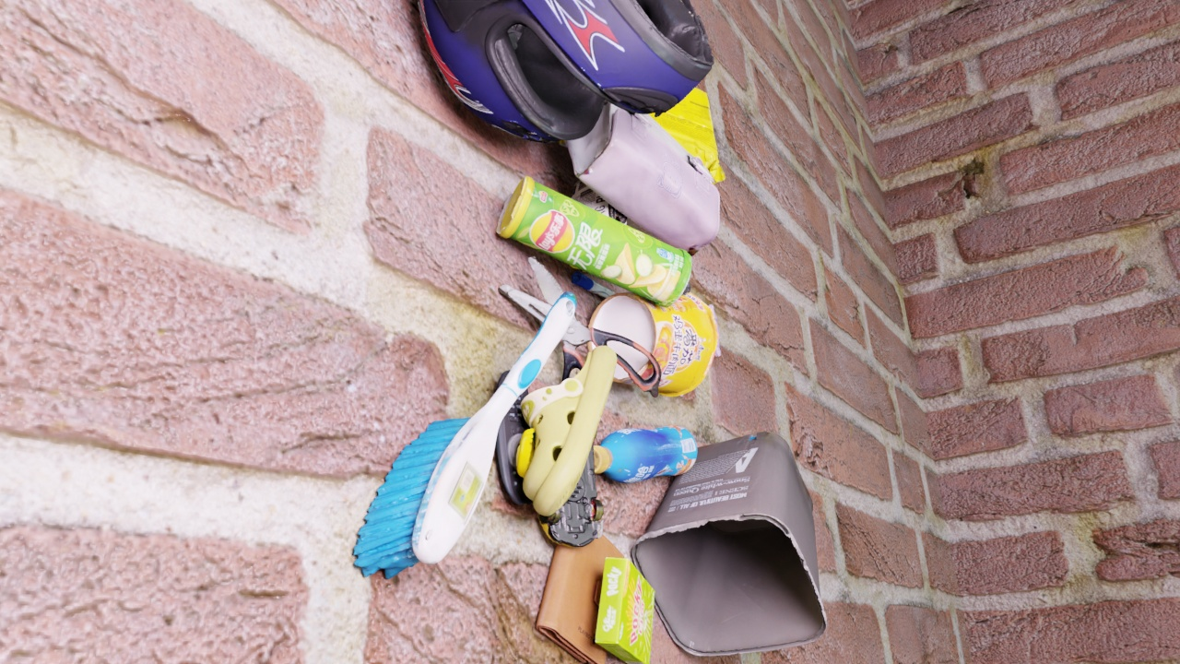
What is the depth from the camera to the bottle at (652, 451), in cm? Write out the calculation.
Edge pixels: (594, 457), (697, 452)
True size parallel to the image plane: about 12.4 cm
Apparent size = sqrt((697 - 594)^2 + (457 - 452)^2) = 103 px
Focal length: about 850 px
Depth = focal length * true size / apparent size = 850 * 12.4 / 103 = 102.3 cm
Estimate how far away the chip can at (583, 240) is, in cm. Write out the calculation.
Edge pixels: (506, 202), (686, 288)
True size parallel to the image plane: about 22.4 cm
Apparent size = sqrt((686 - 506)^2 + (288 - 202)^2) = 199 px
Depth = focal length * true size / apparent size = 850 * 22.4 / 199 = 95.7 cm
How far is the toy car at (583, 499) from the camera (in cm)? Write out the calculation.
Edge pixels: (594, 457), (539, 528)
True size parallel to the image plane: about 9.4 cm
Apparent size = sqrt((594 - 539)^2 + (528 - 457)^2) = 90 px
Depth = focal length * true size / apparent size = 850 * 9.4 / 90 = 88.8 cm
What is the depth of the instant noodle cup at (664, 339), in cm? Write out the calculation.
Edge pixels: (591, 340), (718, 340)
True size parallel to the image plane: about 15.7 cm
Apparent size = 718 - 591 = 127 px
Depth = focal length * true size / apparent size = 850 * 15.7 / 127 = 105.1 cm
